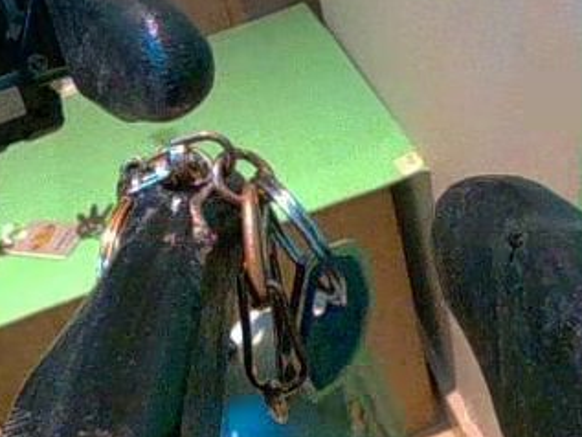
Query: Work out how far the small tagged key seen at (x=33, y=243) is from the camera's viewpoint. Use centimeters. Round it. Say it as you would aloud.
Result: eighty-seven centimetres
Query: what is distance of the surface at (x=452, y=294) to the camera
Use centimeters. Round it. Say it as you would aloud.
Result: ten centimetres
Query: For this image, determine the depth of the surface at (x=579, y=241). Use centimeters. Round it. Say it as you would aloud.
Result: eight centimetres
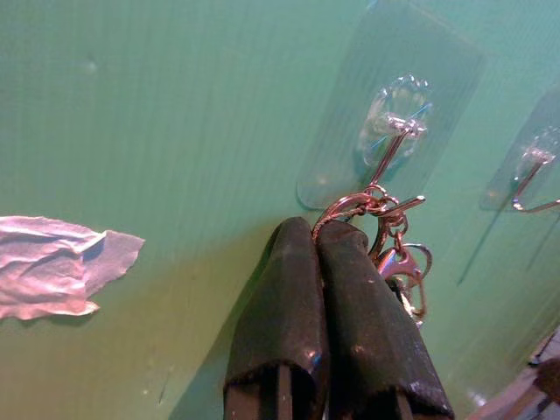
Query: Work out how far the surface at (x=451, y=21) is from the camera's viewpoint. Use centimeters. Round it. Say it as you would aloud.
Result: ten centimetres
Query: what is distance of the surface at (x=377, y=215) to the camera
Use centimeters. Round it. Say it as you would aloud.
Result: twelve centimetres
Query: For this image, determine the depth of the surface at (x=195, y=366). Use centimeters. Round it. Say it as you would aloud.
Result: twelve centimetres
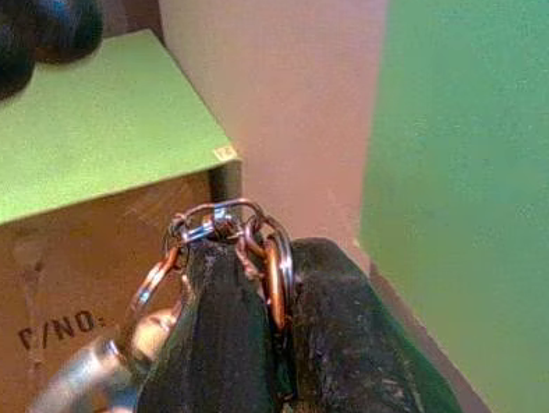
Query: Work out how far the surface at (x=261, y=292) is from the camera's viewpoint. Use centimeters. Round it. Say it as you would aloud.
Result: eight centimetres
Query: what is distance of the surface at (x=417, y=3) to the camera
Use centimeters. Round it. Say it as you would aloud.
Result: twenty-eight centimetres
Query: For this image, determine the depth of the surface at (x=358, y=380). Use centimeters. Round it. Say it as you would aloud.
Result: six centimetres
